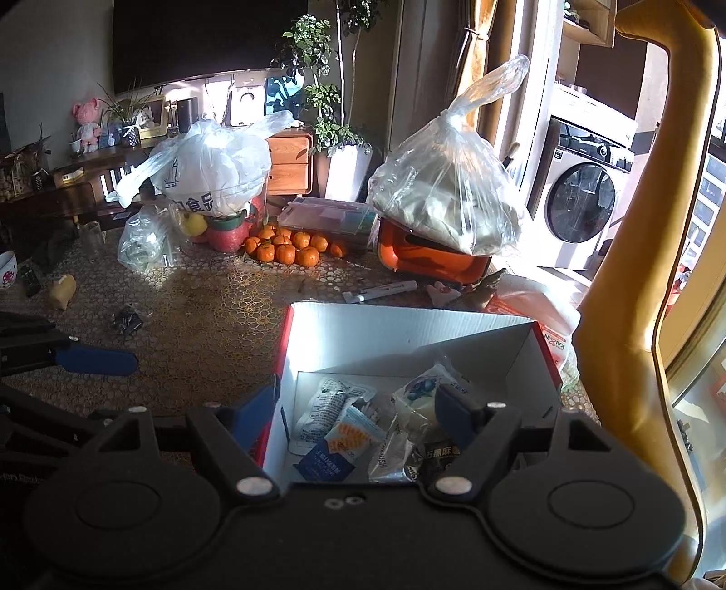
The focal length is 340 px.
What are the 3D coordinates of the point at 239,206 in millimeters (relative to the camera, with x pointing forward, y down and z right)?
(554, -183, -206)

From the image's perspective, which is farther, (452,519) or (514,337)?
(514,337)

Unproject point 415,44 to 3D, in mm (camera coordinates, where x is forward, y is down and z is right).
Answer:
(1188, -1227, 274)

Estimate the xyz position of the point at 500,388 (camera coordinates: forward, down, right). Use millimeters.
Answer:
(405, 102, 188)

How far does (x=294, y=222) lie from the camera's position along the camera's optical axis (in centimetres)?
62.1

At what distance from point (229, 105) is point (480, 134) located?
4.602ft

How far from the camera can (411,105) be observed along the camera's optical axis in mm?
1397

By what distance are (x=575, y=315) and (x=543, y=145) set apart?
4.392ft

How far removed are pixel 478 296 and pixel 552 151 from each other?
1.294 meters

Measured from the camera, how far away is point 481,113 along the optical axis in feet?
4.122

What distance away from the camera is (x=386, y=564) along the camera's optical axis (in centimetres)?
3.9

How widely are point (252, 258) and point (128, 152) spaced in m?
1.662

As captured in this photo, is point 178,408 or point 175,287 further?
point 175,287

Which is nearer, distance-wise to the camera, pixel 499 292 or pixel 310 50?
pixel 499 292

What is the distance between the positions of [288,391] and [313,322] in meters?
0.078

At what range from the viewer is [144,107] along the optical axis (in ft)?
4.853

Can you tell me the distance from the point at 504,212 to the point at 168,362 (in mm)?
508

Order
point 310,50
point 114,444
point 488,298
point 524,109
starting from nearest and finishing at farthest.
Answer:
1. point 114,444
2. point 488,298
3. point 524,109
4. point 310,50

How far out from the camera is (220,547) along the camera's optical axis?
40mm

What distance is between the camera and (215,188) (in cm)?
50.2

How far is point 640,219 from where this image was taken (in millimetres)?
411

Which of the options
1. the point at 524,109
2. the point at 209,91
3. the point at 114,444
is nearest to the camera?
the point at 114,444

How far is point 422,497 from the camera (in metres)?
0.054
